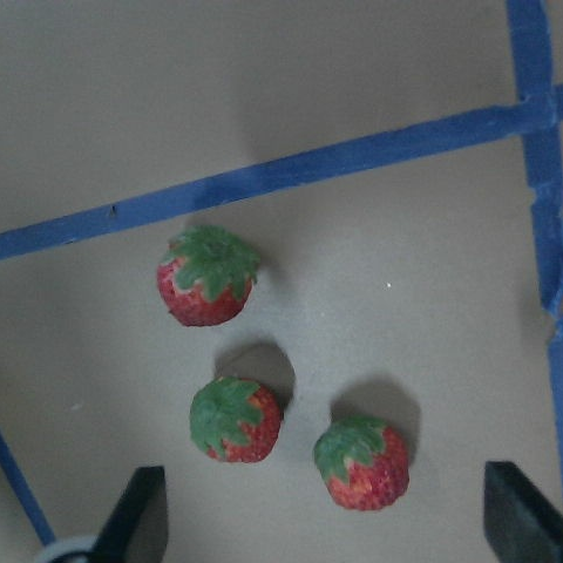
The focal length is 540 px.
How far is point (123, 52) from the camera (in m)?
0.169
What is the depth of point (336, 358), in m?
0.196
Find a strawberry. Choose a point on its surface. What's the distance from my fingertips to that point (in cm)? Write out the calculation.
Where the fingertips would meet: at (322, 479), depth ~ 16.0 cm
Strawberry: at (207, 269), depth ~ 17.1 cm
Ahead = object depth - fingertip depth = 17.1 - 16.0 = 1.1 cm
Right of the fingertips ~ -3.5 cm
Down from the fingertips ~ -6.2 cm
Straight-line distance = sqrt(ahead**2 + right**2 + down**2) = sqrt(1.1**2 + (-3.5)**2 + (-6.2)**2) = 7.2 cm
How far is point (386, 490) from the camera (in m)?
0.184
